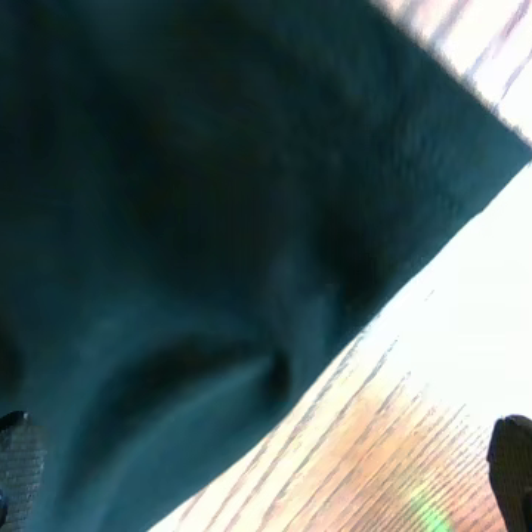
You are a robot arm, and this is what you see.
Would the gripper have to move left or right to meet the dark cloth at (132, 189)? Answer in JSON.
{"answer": "left"}
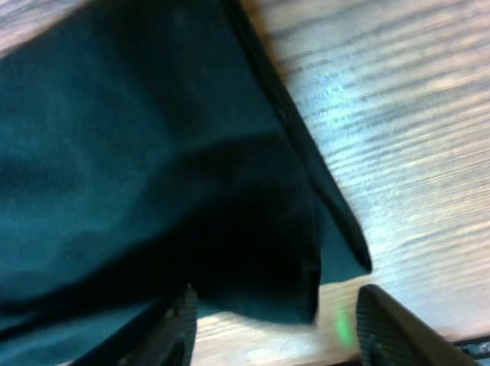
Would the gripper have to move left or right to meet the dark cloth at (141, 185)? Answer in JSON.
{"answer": "left"}
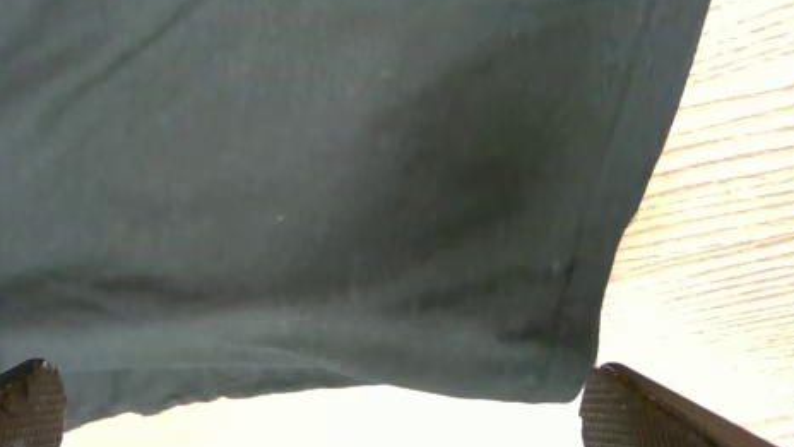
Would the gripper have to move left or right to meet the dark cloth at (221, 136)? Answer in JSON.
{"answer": "left"}
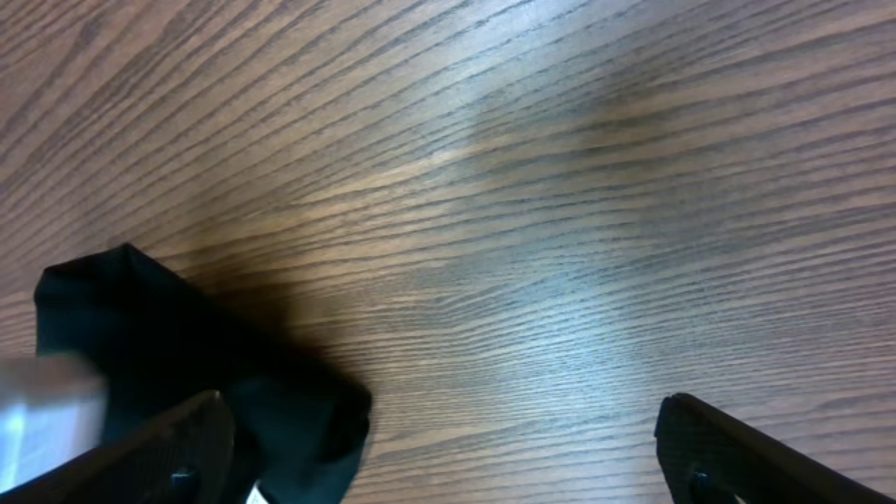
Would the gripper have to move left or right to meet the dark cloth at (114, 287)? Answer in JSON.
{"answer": "left"}
